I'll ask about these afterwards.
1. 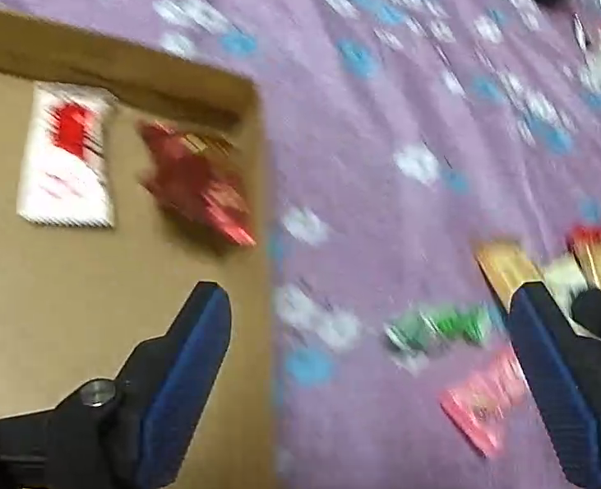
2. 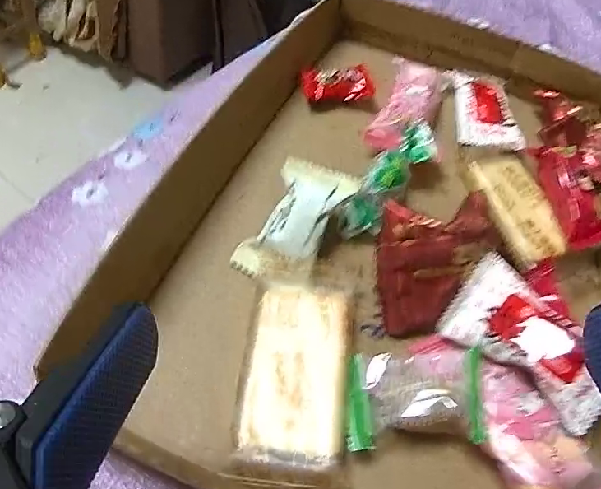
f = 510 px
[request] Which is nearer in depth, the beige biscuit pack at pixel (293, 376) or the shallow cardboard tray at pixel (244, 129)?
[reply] The beige biscuit pack.
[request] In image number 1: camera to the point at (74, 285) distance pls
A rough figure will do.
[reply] About 0.20 m.
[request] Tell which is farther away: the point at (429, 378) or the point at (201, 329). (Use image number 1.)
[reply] The point at (429, 378).
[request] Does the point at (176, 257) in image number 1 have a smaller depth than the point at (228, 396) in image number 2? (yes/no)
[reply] No.
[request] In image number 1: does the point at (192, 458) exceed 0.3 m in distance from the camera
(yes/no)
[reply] No.
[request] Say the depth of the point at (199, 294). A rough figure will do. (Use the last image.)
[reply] About 0.21 m.
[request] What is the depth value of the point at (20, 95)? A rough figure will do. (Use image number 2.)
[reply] About 1.50 m.
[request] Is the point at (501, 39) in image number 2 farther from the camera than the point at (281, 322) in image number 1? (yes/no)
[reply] Yes.
